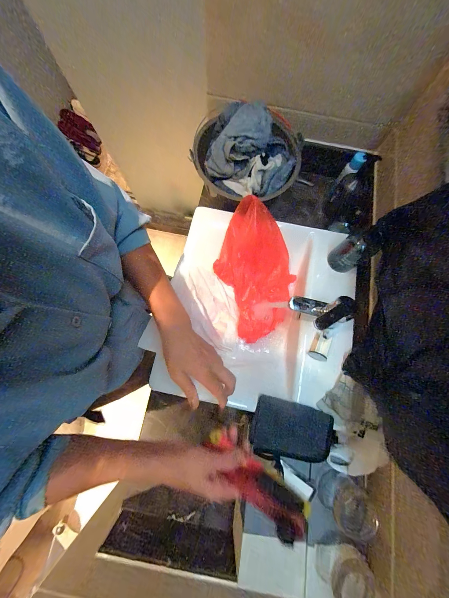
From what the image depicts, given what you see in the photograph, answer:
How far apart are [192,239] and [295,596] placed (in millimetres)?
661

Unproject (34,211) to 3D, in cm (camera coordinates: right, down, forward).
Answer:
(-17.1, -7.9, 19.2)

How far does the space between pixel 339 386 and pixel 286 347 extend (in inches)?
5.02

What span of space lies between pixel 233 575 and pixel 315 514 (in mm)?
187

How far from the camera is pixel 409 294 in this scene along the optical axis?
0.377 meters

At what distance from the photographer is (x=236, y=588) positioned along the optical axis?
0.369 meters

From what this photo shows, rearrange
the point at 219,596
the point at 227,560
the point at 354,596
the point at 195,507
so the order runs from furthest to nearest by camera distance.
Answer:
the point at 195,507 → the point at 227,560 → the point at 219,596 → the point at 354,596

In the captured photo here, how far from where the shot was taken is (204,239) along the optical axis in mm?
490

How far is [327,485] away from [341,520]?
0.049 metres

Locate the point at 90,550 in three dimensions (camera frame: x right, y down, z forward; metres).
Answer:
(-0.244, 0.457, 0.387)

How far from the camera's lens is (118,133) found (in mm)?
885

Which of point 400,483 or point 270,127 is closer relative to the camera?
point 400,483

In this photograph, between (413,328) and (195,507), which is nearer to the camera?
(413,328)

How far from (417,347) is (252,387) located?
0.310 meters

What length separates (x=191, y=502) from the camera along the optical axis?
1.652 ft

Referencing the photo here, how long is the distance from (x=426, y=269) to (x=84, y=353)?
51.5 centimetres

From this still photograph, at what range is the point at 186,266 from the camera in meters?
0.473

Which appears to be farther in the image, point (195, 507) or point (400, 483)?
point (195, 507)

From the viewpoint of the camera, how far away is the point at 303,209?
0.655 metres

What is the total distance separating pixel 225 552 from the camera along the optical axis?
0.423 meters

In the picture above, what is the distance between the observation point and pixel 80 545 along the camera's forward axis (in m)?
0.392

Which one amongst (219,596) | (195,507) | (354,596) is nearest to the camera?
(354,596)

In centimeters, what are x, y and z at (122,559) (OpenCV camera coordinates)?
(-18.3, 47.0, 38.3)
